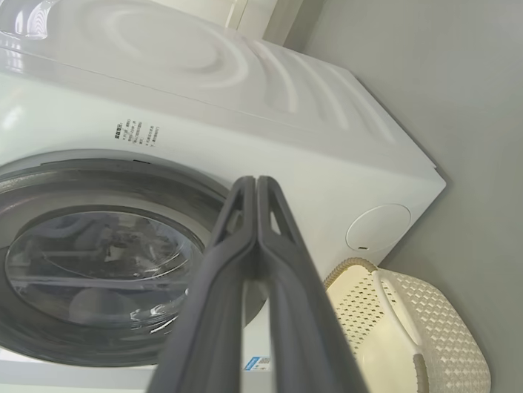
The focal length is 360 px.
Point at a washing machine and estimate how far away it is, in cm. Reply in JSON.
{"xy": [44, 116], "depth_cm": 39.6}
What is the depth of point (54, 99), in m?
0.392
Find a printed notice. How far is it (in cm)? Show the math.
Pixel: (139, 133)
Edge pixels: (115, 126), (158, 137)
Size in pixels = √((158 - 115)² + (137 - 126)²) = 44 px
Physical size ≈ 4.8 cm
Distance from the camera = focal length × physical size / size in pixels = 360 × 4.8 / 44 = 39.3 cm
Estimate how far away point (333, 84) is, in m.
0.758
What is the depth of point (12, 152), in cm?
41.2
